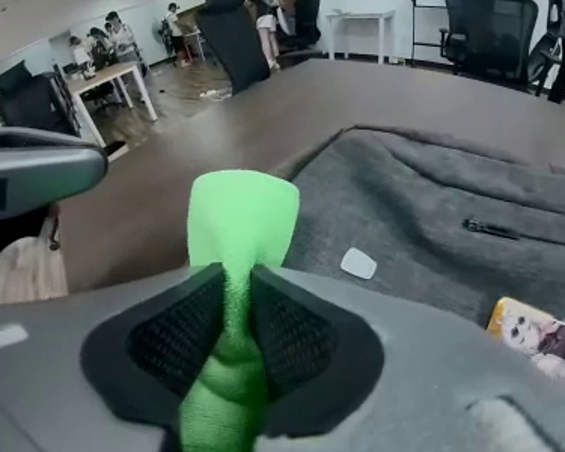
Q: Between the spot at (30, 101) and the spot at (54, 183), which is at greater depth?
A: the spot at (30, 101)
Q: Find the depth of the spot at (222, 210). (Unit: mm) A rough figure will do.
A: 116 mm
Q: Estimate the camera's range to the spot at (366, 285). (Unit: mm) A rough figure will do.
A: 156 mm
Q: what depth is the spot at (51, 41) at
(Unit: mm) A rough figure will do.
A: 2276 mm
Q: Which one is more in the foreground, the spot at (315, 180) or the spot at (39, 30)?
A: the spot at (315, 180)
